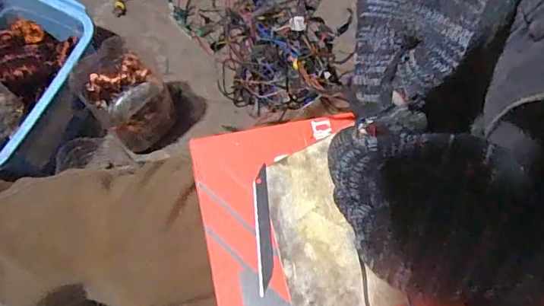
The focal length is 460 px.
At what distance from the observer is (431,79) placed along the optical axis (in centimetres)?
24.8

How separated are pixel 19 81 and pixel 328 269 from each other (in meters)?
0.575

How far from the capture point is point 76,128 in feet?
2.339

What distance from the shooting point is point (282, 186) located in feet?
0.995

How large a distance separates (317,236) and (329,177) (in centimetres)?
4.1

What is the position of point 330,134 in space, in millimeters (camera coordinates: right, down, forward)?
(41, -13, 319)

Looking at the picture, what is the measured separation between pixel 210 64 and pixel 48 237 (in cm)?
48.5

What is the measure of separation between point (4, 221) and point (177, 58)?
0.424 m

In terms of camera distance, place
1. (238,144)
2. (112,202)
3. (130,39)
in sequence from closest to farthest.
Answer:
(238,144)
(112,202)
(130,39)

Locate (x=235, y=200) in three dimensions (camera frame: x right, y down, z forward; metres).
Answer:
(-0.024, 0.031, 0.298)

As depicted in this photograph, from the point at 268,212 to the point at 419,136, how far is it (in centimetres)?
10.8

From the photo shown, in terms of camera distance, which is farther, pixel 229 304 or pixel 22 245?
pixel 22 245

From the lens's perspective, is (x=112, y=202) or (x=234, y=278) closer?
(x=234, y=278)

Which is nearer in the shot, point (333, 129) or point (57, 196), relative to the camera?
point (333, 129)

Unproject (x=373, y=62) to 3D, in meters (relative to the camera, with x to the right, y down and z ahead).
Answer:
(0.055, -0.049, 0.251)

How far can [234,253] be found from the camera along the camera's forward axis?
28.7 cm

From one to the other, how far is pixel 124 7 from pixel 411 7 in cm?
71.9

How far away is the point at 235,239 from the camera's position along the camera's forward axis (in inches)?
11.38

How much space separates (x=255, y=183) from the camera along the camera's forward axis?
11.92 inches

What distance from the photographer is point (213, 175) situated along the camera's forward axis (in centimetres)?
30.2

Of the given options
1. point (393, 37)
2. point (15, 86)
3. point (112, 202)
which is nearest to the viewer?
point (393, 37)

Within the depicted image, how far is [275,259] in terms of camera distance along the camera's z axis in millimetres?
289

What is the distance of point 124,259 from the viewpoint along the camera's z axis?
0.351 metres
